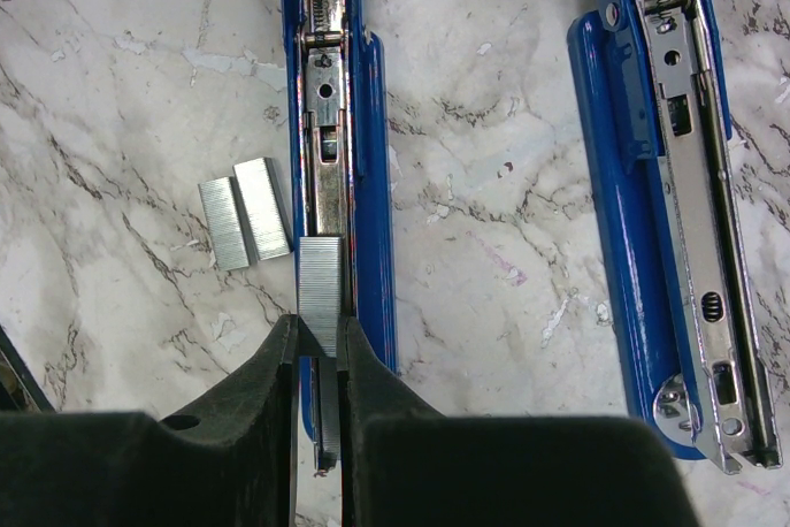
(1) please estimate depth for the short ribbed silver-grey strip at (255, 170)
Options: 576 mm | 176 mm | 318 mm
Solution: 176 mm
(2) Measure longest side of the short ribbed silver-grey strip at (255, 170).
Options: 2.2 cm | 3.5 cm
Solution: 3.5 cm
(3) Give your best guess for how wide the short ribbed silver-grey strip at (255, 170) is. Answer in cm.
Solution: 1.3 cm
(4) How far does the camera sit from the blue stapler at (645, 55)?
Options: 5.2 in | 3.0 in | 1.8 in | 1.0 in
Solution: 5.2 in
